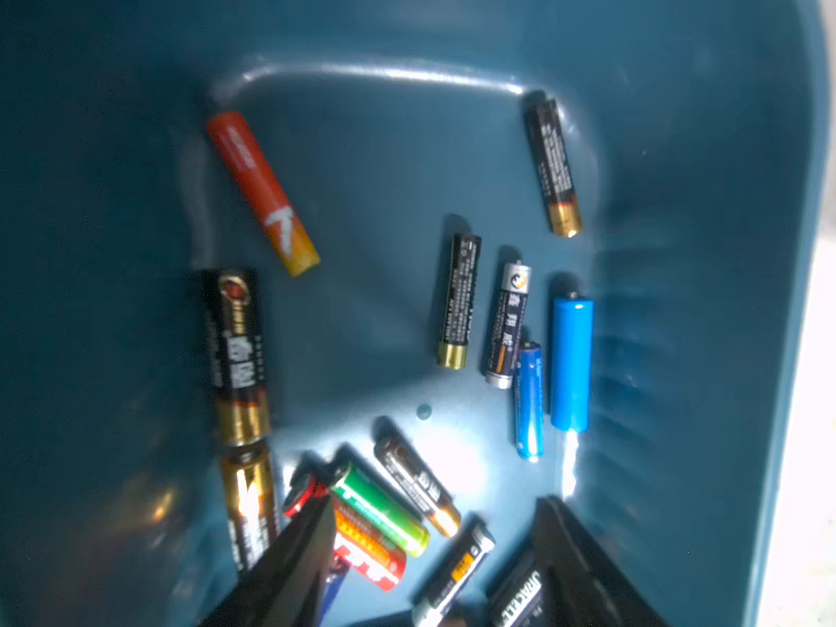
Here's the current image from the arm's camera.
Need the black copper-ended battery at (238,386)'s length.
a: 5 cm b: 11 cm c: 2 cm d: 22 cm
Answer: a
